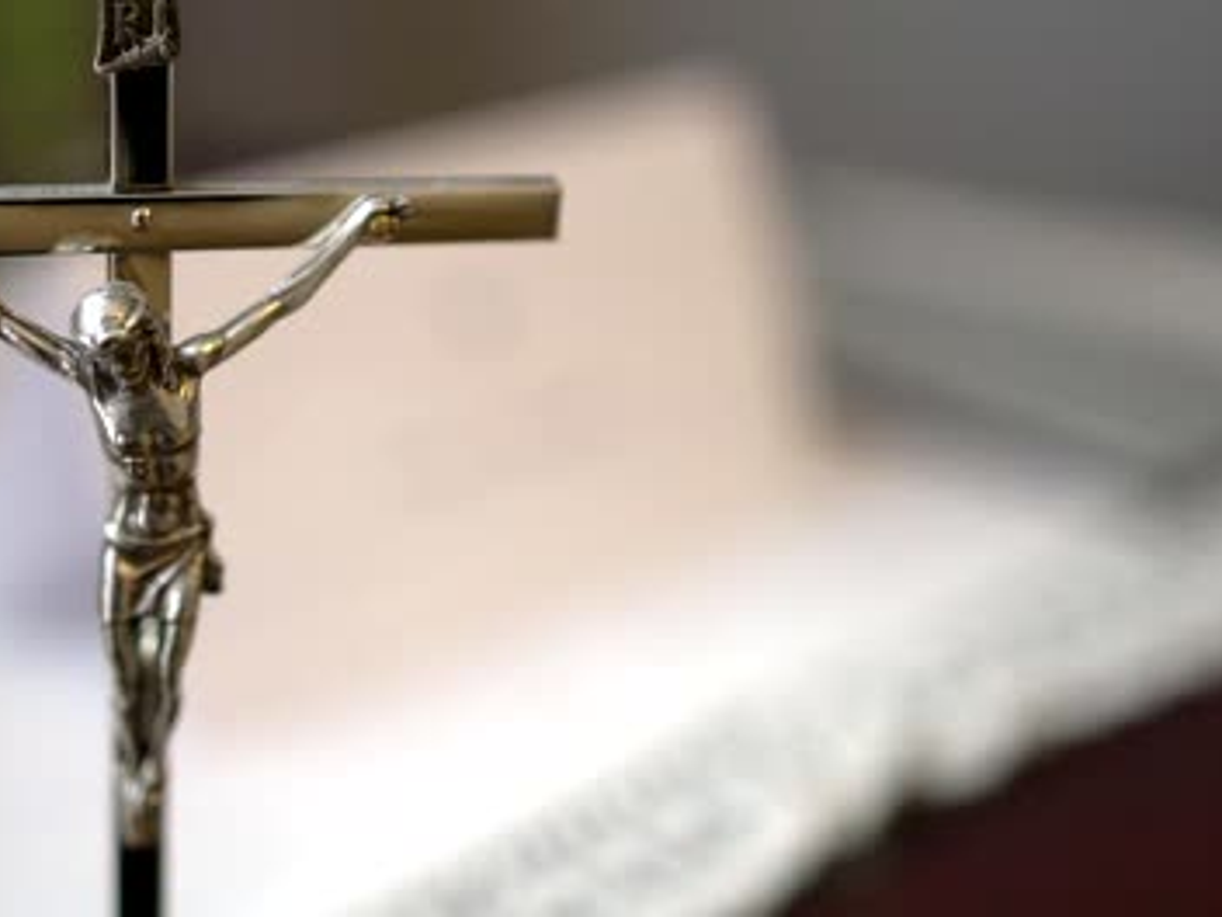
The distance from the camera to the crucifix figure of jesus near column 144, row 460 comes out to 0.389m.
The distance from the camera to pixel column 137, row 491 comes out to 0.395m.
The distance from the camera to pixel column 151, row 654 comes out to 0.407m.
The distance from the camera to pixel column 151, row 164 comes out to 0.396m.
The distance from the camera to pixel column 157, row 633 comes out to 0.405m.
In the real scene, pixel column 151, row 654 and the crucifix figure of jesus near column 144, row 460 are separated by 0.030m, point to point.
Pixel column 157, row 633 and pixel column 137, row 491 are 0.020m apart.
